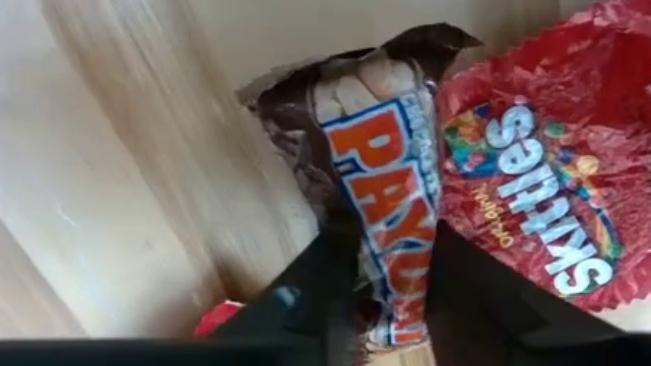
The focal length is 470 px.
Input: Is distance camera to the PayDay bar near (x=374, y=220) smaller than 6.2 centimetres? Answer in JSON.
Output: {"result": false}
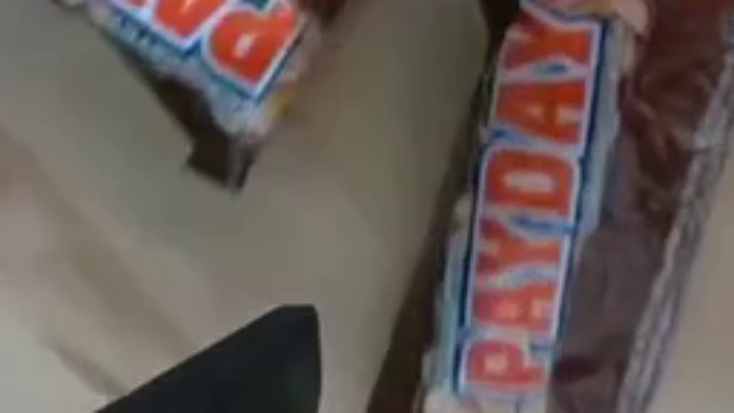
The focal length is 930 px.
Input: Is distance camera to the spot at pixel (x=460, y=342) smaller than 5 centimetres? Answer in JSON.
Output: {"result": false}
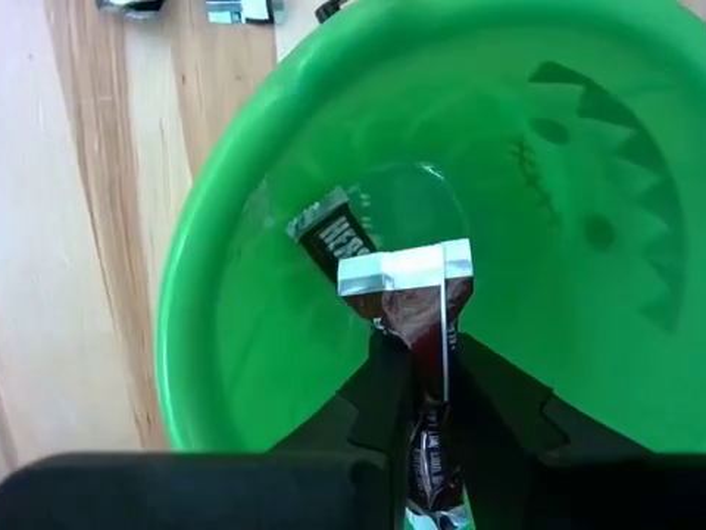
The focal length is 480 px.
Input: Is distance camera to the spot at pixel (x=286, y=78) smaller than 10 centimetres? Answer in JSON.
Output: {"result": true}
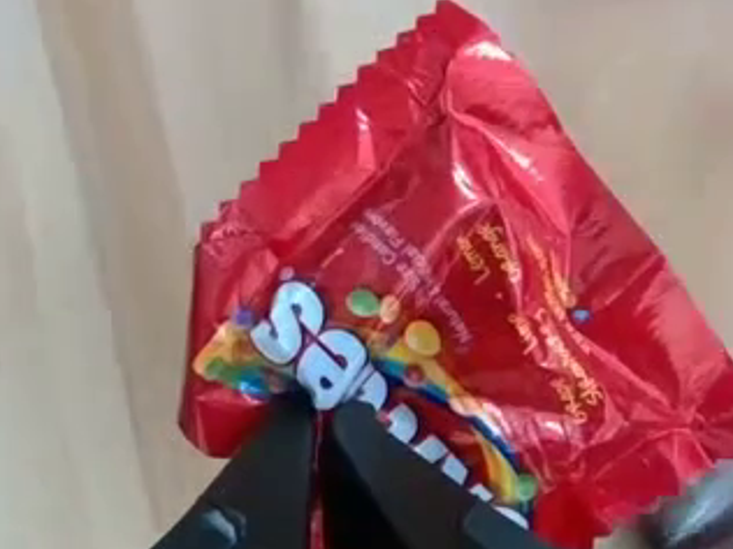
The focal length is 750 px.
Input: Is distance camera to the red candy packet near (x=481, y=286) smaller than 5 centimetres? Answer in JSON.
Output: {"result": false}
